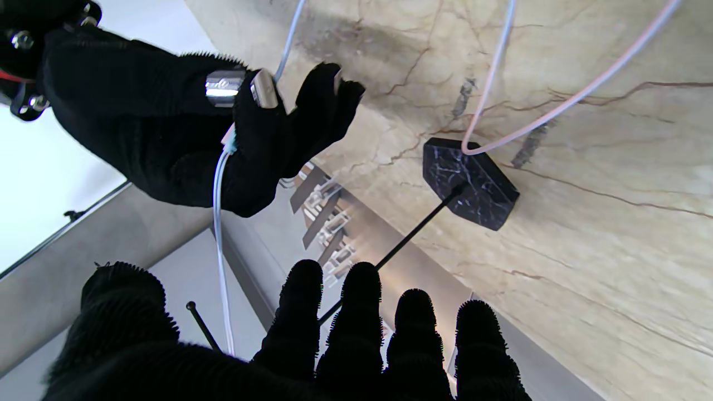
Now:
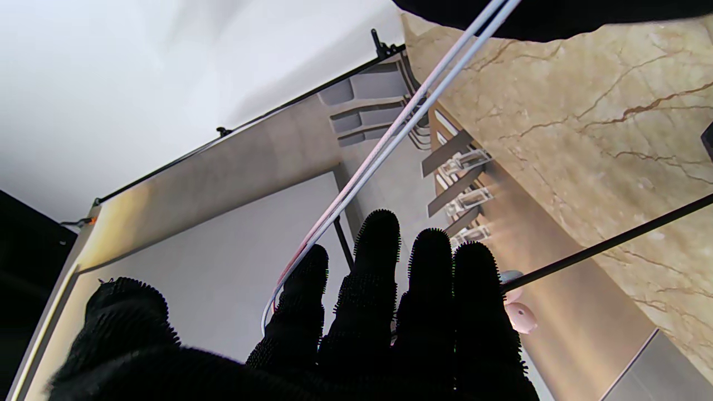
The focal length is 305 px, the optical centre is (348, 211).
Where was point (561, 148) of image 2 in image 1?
[373, 180]
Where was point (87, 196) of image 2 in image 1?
out of view
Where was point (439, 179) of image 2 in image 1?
[307, 212]
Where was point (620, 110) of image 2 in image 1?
[388, 157]
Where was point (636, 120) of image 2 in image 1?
[398, 164]
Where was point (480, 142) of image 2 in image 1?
[329, 174]
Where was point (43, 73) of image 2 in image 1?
out of view
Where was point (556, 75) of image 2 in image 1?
[350, 133]
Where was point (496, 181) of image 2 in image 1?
[350, 203]
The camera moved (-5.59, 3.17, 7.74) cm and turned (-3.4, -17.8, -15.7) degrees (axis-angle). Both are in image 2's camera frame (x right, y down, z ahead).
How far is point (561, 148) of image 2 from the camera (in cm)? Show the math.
Same point in image 1: (373, 180)
Lens distortion: small
Corrected for the turn = (373, 180) rotated by (3.4, 17.8, 15.7) degrees = (485, 181)
Shift in x = 485 - 561 = -76 px
Pixels from centre = 485 - 348 = 137 px
Depth = (focal length * move right - pixels from centre * move ahead) / shift = (305 * (-5.59) - 137 * 7.74) / (-76) = (-1704.95 - 1060.38) / (-76) = -2765.33 / (-76) = 36.4 cm
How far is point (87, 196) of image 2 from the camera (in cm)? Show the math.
Same point in image 1: out of view, so can't triangulate
Depth ≈ 182.2 cm
